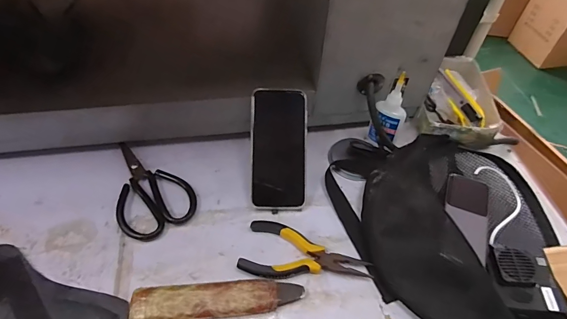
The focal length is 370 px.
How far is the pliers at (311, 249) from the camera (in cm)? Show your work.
Edge pixels: (250, 225), (371, 265)
Actual size parallel to the image plane ≈ 15.4 cm
Apparent size = sqrt((371 - 250)^2 + (265 - 225)^2) = 127 px
Depth = focal length * actual size / apparent size = 370 * 15.4 / 127 = 44.9 cm
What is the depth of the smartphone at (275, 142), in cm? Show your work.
Edge pixels: (279, 89), (279, 210)
Actual size parallel to the image plane ≈ 16.4 cm
Apparent size = 210 - 89 = 121 px
Depth = focal length * actual size / apparent size = 370 * 16.4 / 121 = 50.1 cm
